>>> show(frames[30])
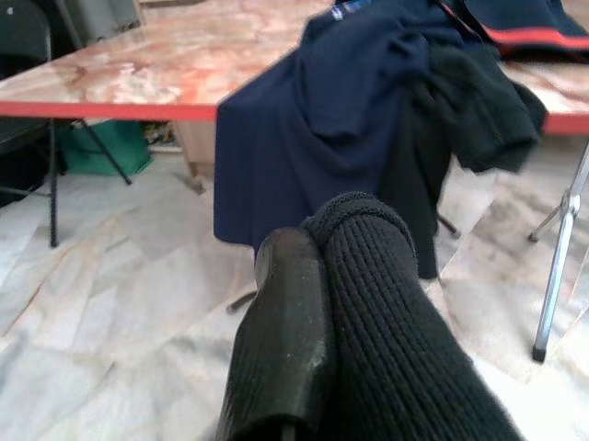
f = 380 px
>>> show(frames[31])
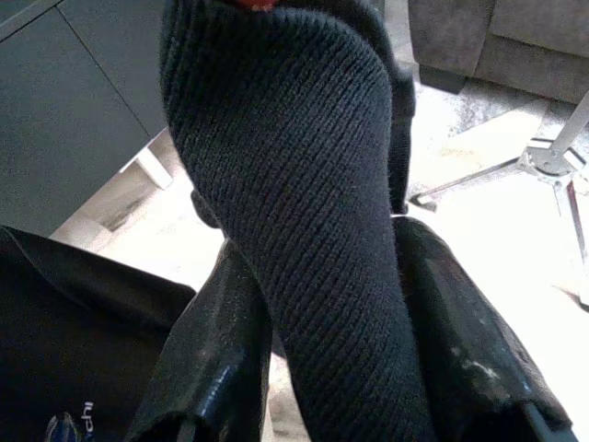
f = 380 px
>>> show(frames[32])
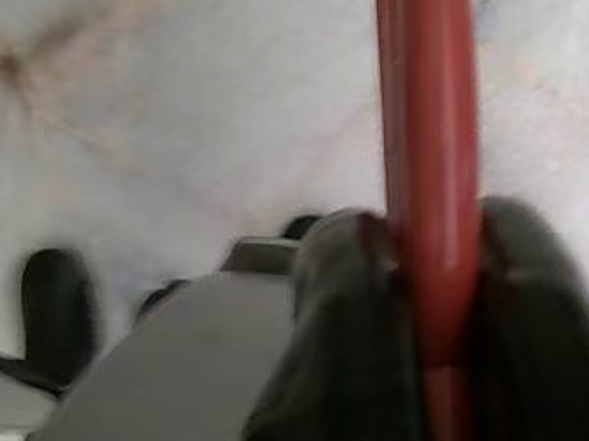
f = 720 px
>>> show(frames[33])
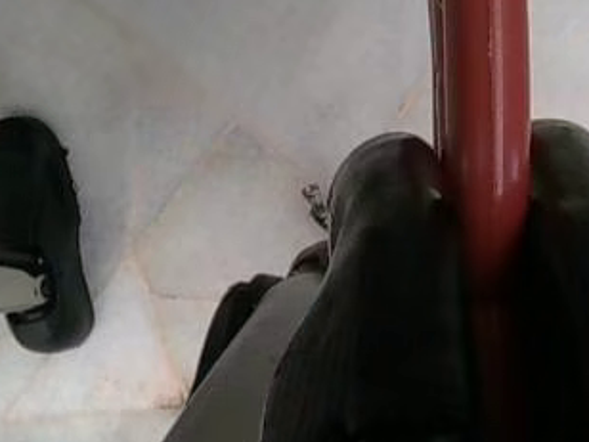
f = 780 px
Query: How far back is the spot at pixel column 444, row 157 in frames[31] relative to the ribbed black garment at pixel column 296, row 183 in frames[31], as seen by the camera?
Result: roughly 88.8 centimeters
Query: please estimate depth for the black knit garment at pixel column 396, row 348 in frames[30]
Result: roughly 5.8 centimeters
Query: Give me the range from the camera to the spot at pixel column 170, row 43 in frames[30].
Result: roughly 62.9 centimeters
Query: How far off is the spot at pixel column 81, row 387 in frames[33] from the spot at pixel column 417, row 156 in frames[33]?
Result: roughly 64.0 centimeters
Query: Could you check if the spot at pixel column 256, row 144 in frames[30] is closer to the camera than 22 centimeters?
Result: no
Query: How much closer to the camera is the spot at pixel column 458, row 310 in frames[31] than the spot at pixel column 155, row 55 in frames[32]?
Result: 54.6 centimeters
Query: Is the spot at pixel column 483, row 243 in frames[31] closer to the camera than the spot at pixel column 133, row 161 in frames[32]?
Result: no
